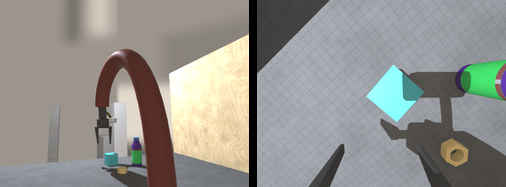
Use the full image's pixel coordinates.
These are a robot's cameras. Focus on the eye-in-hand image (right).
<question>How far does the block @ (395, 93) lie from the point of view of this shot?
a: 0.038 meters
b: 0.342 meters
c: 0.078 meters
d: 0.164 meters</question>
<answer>d</answer>
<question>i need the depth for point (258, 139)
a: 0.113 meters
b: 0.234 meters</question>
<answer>b</answer>
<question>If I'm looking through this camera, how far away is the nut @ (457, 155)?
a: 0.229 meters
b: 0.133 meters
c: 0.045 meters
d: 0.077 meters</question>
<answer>a</answer>
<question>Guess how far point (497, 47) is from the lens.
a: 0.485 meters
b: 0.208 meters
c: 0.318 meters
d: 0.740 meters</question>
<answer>b</answer>
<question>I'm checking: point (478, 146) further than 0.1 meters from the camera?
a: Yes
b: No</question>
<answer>a</answer>
